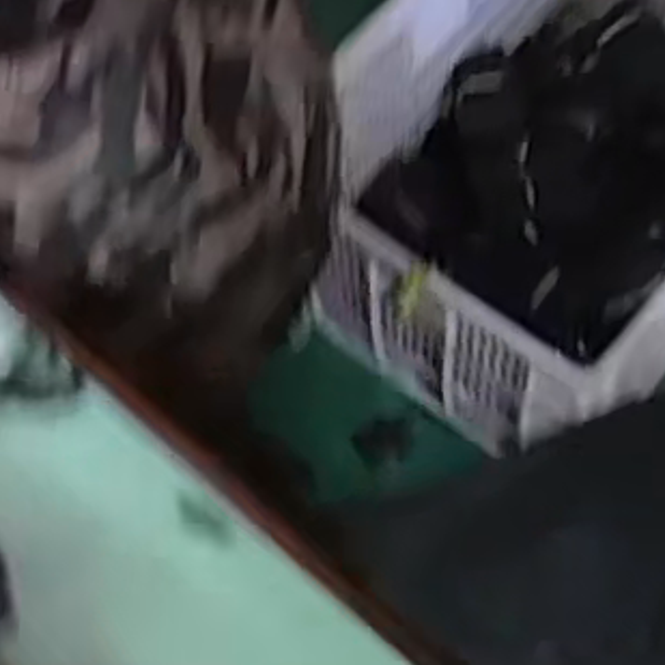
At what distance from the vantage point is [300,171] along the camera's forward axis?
876 millimetres

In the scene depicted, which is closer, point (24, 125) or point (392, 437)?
point (24, 125)

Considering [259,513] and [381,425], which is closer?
[259,513]

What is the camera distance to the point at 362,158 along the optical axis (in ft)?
4.56

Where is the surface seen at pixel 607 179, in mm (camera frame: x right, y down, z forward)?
(301, -167, 1403)

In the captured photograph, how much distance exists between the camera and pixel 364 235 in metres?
1.22

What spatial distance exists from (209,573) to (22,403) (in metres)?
0.12

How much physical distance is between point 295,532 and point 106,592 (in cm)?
9.1

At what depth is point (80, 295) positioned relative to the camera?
31.11 inches

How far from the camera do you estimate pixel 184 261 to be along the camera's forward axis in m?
0.81

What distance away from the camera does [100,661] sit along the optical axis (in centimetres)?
57.7

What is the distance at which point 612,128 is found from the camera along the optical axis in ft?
4.56

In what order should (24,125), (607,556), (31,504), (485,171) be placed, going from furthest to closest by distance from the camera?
1. (485,171)
2. (24,125)
3. (31,504)
4. (607,556)

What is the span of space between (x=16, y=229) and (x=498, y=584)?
35.6 cm

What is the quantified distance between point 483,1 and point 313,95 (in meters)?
0.52

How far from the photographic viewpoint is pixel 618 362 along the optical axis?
109.0cm

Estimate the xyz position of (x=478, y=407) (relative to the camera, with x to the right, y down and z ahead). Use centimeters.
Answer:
(14.6, 7.5, 128.6)

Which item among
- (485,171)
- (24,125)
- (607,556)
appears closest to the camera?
(607,556)

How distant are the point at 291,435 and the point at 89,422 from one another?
2.573 ft

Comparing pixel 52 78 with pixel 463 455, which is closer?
pixel 52 78

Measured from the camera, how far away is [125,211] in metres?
0.77

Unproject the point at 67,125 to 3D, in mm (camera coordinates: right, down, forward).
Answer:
(-151, -118, 740)

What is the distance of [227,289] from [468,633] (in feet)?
1.15
